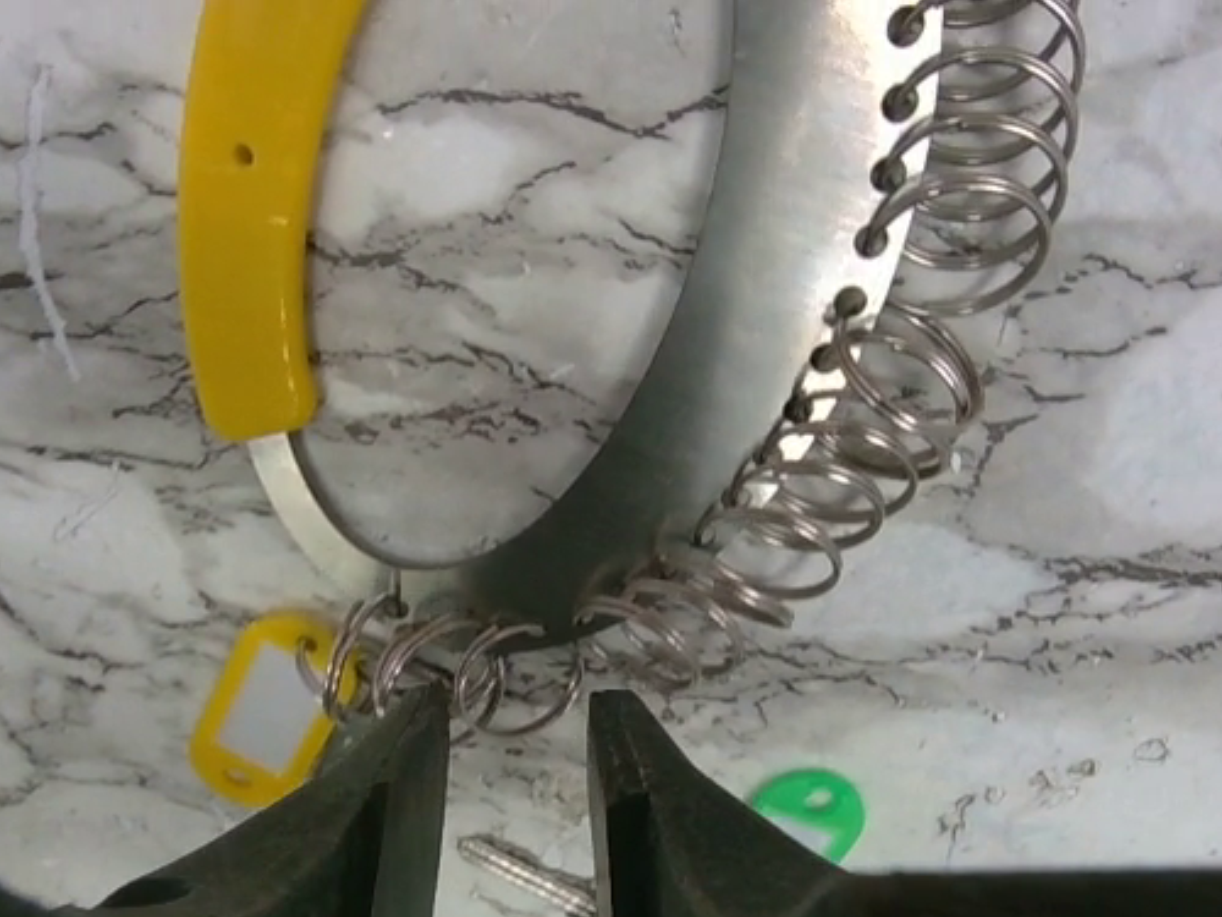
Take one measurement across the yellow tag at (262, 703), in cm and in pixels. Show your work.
Actual size ≈ 2.2 cm
Opposite edges: (219, 683), (329, 734)
Size in the image = √((329 − 219)² + (734 − 683)²) = 121 px
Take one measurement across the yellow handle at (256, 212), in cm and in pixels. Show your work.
Actual size ≈ 1.7 cm
Opposite edges: (178, 203), (309, 219)
Size in the image = √((309 − 178)² + (219 − 203)²) = 132 px
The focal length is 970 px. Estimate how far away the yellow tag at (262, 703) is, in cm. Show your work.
Depth = focal length × actual size / size in the image = 970 × 2.2 / 121 = 17.6 cm
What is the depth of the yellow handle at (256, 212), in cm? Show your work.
Depth = focal length × actual size / size in the image = 970 × 1.7 / 132 = 12.5 cm
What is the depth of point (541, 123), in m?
0.124
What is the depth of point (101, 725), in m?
0.182
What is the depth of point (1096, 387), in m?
0.138
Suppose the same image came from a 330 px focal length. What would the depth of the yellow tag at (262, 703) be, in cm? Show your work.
Depth = focal length × actual size / size in the image = 330 × 2.2 / 121 = 6.0 cm
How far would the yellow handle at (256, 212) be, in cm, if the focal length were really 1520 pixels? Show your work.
Depth = focal length × actual size / size in the image = 1520 × 1.7 / 132 = 19.6 cm
